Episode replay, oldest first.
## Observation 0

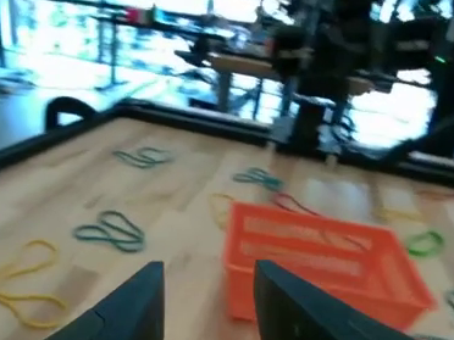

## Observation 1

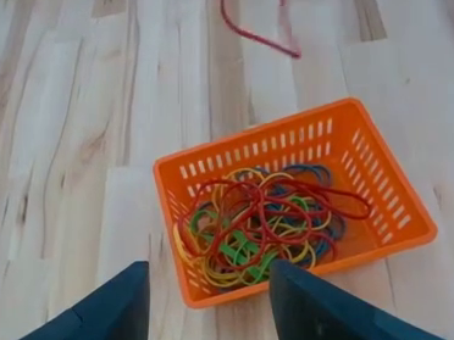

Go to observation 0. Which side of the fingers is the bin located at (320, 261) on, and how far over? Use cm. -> 12.9 to the right
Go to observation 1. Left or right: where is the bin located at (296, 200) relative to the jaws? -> right
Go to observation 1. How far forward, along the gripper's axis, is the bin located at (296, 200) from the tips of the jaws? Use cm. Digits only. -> 17.8
